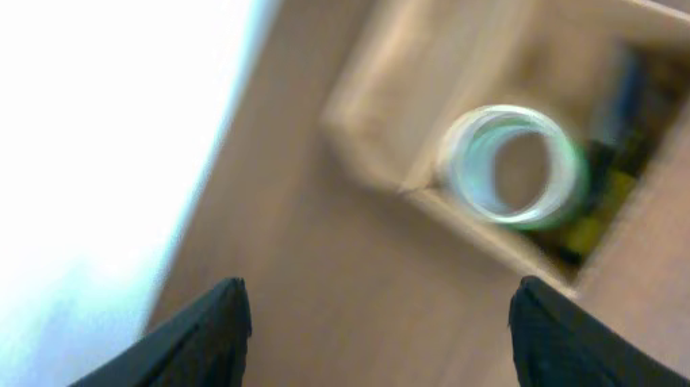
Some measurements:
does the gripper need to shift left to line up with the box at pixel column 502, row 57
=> No
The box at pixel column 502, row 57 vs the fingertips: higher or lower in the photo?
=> Higher
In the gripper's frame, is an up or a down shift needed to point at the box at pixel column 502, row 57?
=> Down
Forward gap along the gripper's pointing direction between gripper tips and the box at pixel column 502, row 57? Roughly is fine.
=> 32 centimetres
